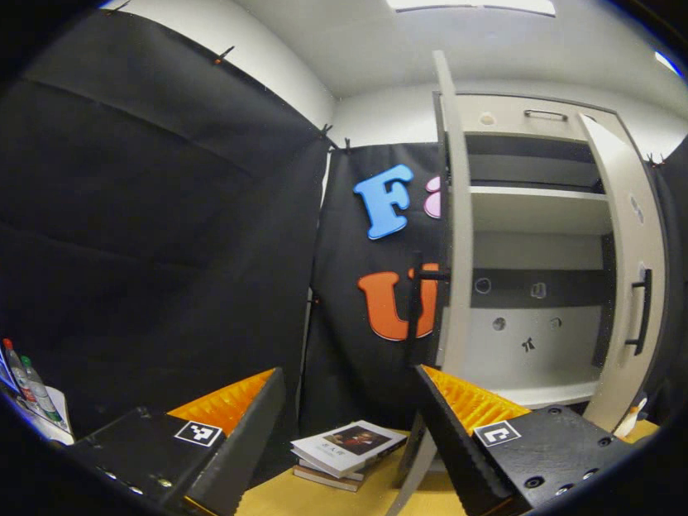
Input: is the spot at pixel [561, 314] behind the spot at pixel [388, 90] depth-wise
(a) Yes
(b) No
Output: (b)
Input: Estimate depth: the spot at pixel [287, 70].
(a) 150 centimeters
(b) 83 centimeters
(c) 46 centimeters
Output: (a)
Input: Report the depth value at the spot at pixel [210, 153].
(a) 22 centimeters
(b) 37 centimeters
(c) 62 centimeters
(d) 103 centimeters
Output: (c)
